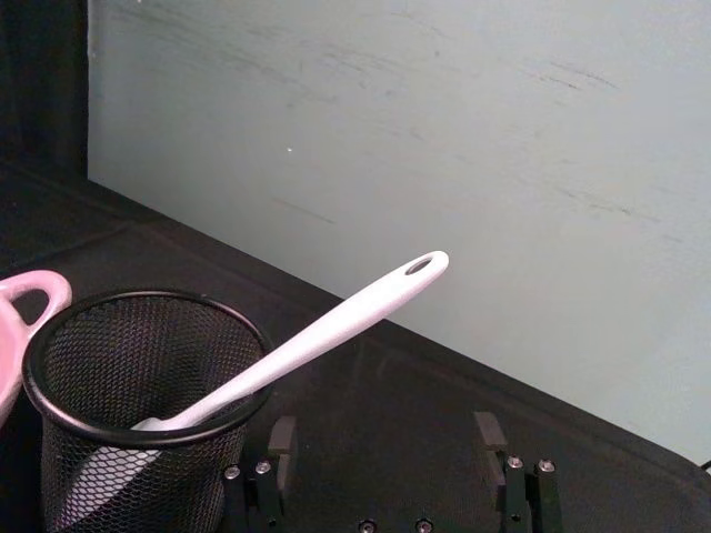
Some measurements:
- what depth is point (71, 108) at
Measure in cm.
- 77.8 cm
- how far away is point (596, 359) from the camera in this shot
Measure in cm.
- 70.4 cm
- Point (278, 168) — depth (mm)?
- 751 mm
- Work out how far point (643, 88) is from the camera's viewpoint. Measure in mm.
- 556 mm
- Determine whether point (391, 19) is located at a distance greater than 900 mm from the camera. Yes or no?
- no
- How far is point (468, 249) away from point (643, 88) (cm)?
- 31.2 cm
